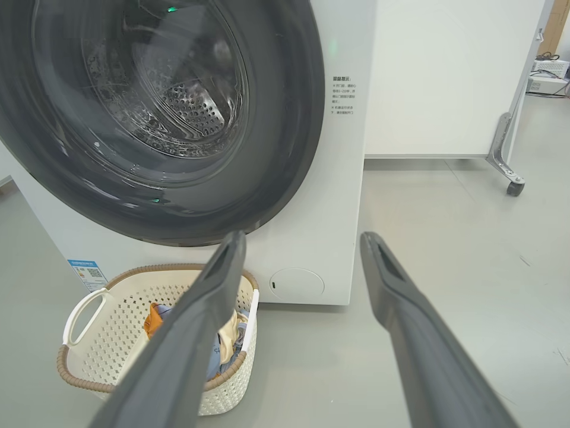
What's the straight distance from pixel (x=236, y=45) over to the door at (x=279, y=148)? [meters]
0.122 metres

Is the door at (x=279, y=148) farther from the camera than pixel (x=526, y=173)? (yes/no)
no

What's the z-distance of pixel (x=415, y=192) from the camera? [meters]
0.994 metres

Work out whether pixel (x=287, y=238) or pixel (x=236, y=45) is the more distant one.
pixel (x=287, y=238)

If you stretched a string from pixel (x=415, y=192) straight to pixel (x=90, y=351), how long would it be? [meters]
0.982 metres

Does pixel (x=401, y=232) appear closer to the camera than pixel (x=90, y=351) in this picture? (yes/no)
no

